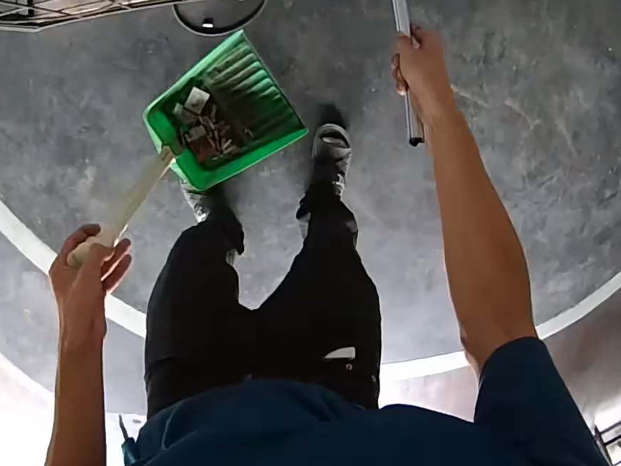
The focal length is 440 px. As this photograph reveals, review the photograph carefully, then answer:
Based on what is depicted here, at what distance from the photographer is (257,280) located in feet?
4.63

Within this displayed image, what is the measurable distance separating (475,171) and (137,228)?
1.18 meters

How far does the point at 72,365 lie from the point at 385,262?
1.19 m

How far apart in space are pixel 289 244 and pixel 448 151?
1080 millimetres

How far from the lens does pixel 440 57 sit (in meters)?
0.47

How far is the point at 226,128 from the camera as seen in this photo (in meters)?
1.07

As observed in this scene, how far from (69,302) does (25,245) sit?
1143mm

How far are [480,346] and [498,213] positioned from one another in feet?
0.40

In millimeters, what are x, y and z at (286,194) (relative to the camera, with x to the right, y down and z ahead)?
(-74, -119, 1356)

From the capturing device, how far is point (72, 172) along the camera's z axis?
121.3 centimetres

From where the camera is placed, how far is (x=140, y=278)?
4.679 ft

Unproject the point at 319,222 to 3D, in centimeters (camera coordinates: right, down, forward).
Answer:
(2.2, -2.6, 106.7)

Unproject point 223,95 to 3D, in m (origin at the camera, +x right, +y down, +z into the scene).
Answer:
(-0.211, -0.337, 1.036)

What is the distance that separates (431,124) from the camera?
0.44 metres

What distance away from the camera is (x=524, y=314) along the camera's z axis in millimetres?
354

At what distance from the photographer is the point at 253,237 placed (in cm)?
135.4

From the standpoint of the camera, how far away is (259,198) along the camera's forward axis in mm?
1318
